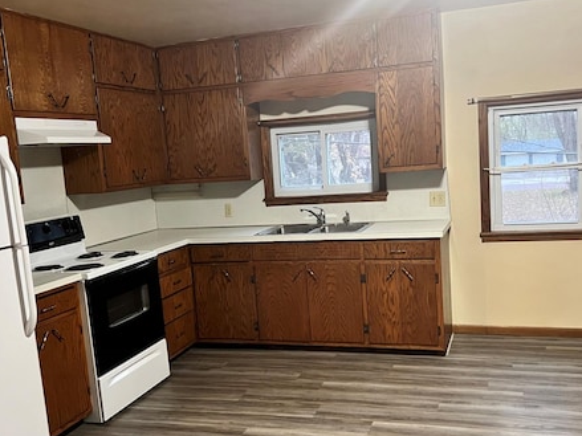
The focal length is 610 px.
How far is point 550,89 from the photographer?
4.10 m

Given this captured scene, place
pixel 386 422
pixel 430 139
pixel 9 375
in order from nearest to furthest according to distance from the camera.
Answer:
pixel 9 375, pixel 386 422, pixel 430 139

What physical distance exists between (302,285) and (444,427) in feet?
4.94

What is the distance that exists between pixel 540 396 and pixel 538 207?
146 centimetres

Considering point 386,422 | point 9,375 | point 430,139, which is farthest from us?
point 430,139

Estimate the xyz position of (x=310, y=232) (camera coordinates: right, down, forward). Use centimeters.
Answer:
(14, 10, 427)

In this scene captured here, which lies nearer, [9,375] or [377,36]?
[9,375]

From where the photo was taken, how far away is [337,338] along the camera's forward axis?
4.21m

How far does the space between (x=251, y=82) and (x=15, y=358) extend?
8.65 ft

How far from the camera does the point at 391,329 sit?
408cm

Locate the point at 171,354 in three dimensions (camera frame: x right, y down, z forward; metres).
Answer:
(-0.82, 0.94, 4.17)

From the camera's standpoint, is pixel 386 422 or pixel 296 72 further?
pixel 296 72

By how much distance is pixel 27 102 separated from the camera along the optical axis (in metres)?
3.44

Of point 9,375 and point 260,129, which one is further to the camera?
point 260,129

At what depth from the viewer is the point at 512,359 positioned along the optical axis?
3894 millimetres

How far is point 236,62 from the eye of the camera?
450 centimetres

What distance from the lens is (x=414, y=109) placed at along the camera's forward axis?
13.6 ft

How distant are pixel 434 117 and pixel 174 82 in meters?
1.95

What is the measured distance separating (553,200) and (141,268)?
280cm

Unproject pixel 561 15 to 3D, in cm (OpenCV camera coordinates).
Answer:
(176, -131, 403)

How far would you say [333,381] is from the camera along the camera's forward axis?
3.74 m

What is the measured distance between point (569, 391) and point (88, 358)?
264 cm

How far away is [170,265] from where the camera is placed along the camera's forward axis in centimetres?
418
